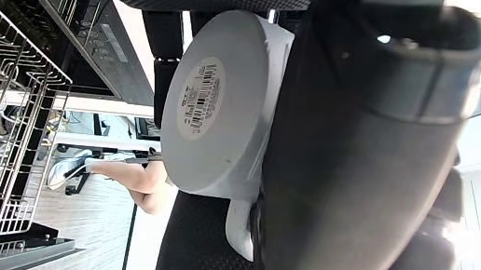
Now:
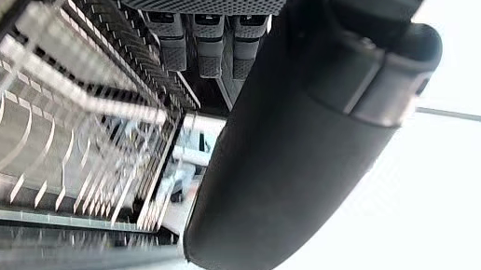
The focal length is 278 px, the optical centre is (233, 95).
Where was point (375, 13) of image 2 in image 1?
moved
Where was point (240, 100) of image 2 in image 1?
on the gripper
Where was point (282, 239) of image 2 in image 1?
on the gripper
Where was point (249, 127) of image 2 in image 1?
on the gripper
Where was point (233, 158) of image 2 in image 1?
on the gripper
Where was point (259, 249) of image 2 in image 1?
on the gripper
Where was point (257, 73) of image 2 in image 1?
on the gripper
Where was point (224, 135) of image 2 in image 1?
on the gripper
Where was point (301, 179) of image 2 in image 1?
on the gripper
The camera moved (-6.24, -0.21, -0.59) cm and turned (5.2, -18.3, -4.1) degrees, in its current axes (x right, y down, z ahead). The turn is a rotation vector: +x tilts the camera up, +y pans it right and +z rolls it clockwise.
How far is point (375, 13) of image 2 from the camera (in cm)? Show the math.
Same point in image 1: it moved, so can't triangulate
Depth ≈ 4.7 cm
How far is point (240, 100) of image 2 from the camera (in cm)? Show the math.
Same point in image 1: it moves with the camera, so can't triangulate
Depth ≈ 6.8 cm
